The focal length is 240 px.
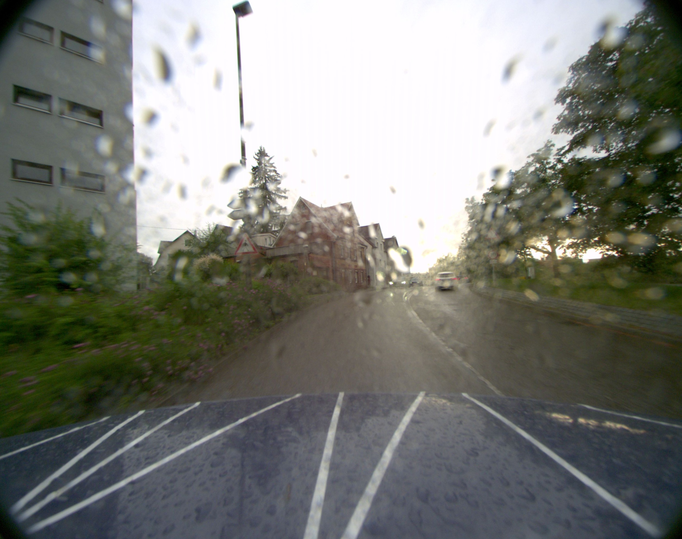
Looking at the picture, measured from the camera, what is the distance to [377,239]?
130ft

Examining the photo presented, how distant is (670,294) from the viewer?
31.5ft

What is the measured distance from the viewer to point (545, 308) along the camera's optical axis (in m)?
8.17

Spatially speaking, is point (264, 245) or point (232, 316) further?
point (264, 245)

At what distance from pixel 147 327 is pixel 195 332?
44.0 inches

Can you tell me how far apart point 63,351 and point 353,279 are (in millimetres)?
26160

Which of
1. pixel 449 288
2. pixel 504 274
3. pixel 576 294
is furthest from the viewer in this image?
pixel 504 274

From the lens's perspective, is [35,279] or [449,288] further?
[449,288]

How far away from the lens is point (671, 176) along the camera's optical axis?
8.80 meters

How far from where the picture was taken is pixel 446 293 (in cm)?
1830

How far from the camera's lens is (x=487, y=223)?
59.6ft

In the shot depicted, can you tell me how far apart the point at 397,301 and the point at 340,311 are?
470cm

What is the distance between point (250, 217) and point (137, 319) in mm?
4798

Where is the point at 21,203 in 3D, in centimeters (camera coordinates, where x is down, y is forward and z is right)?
(-238, 839, -1124)

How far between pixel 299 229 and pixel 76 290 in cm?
2339

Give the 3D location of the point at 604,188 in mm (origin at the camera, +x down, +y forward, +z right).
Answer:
(-3489, 10045, 11003)

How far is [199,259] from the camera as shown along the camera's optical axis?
24254 mm

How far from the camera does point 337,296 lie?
16317 mm

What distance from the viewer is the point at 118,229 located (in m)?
10.0

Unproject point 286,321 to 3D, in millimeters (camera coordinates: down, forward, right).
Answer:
(1617, 7808, -1804)

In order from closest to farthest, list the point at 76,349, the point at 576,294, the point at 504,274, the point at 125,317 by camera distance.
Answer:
the point at 76,349
the point at 125,317
the point at 576,294
the point at 504,274

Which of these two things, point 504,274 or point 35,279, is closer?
point 35,279

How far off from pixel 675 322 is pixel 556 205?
33.1 ft
